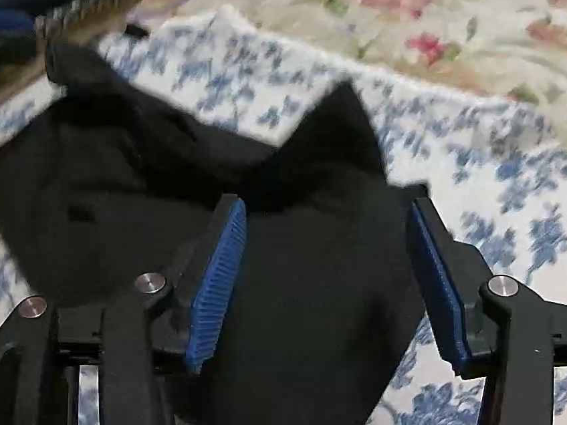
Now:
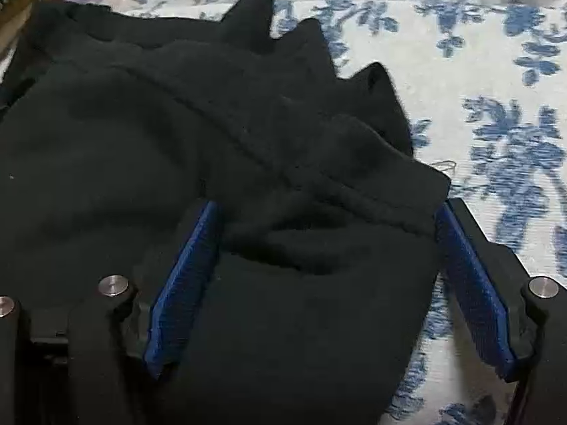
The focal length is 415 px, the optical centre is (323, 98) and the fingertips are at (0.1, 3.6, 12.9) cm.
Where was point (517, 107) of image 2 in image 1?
[493, 224]
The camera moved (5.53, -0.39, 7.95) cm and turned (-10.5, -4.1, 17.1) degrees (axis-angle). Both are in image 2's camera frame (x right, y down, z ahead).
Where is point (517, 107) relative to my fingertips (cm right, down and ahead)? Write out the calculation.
Same point in image 1: (493, 224)
Lens distortion: too large to triangulate
Estimated depth ≈ 13.8 cm
Right of the camera ≈ 7.0 cm
Down from the camera ≈ 0.3 cm
From the fingertips = (right, down, depth) - fingertips = (7.0, 0.3, 13.8) - (0.1, 3.6, 12.9) = (6.9, -3.3, 0.9) cm
Is that point where the fingertips would close? no
